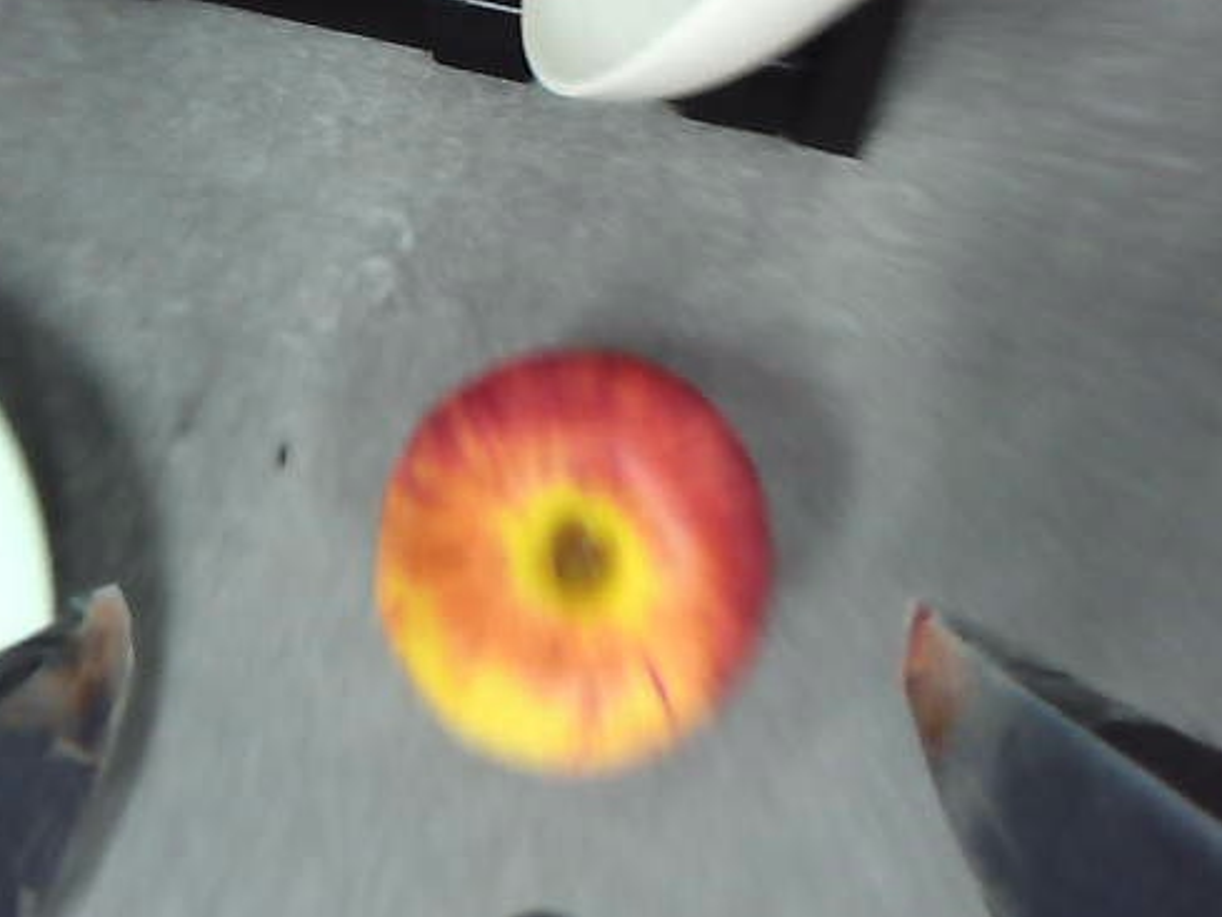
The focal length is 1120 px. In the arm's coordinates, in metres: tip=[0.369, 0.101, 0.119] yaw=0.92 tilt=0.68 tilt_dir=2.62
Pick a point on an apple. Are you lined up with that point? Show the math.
Apple: pixel (576, 560)
Where the gripper would land if it went straight down: (547, 663)
Gap right in the picture ≈ 0.004 m
Gap up in the picture ≈ 0.016 m
Picture right, in the arm's axes = (cos(yaw), sin(yaw)) = (cos(0.92), sin(0.92)) = (0.606, 0.796)
Picture up, in the arm's axes = (-sin(yaw), cos(yaw)) = (-0.796, 0.606)
Move = gap right × picture right + gap up × picture up = 0.004 × (0.606, 0.796) + 0.016 × (-0.796, 0.606) = (-0.010, 0.013) m
Goal = tip + move = (0.369, 0.101) + (-0.010, 0.013) = (0.359, 0.114) m
Distance to move = √((-0.010)² + 0.013²) = 0.016 m
Lined up (within 0.02 m)? 0.016 < 0.02, so yes
